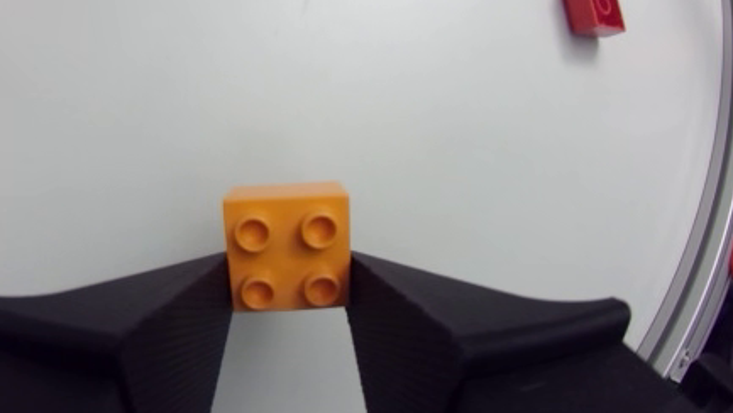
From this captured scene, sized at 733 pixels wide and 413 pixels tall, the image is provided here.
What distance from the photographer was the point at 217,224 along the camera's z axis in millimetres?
146

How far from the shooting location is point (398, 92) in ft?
0.522

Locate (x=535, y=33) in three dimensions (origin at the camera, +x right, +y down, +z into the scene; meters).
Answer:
(0.095, -0.087, 0.177)

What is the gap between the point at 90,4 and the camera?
0.116 m

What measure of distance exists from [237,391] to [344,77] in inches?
5.89

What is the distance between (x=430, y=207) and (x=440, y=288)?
9.8 cm

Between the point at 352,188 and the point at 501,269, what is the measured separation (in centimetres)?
9.0

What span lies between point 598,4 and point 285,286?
0.212 meters

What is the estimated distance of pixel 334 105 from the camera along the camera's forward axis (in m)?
0.152

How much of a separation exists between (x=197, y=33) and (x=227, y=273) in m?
0.099

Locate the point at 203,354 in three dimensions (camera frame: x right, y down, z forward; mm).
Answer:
(-35, 35, 78)

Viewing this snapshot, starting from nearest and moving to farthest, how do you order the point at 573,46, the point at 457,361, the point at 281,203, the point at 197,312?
the point at 457,361 < the point at 197,312 < the point at 281,203 < the point at 573,46

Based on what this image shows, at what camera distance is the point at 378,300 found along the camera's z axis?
83mm

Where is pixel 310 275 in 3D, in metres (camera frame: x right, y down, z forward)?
(-0.015, 0.019, 0.102)

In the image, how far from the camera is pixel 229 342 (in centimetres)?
15.4

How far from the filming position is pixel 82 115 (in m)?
0.123

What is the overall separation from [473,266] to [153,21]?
182mm

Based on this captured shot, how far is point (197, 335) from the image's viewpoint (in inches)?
2.84

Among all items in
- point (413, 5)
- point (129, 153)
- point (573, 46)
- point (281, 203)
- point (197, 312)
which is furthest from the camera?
point (573, 46)

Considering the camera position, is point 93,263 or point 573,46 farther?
point 573,46

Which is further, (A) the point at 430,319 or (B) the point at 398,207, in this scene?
(B) the point at 398,207

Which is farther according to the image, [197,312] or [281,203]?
[281,203]

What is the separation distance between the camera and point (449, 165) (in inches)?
6.69
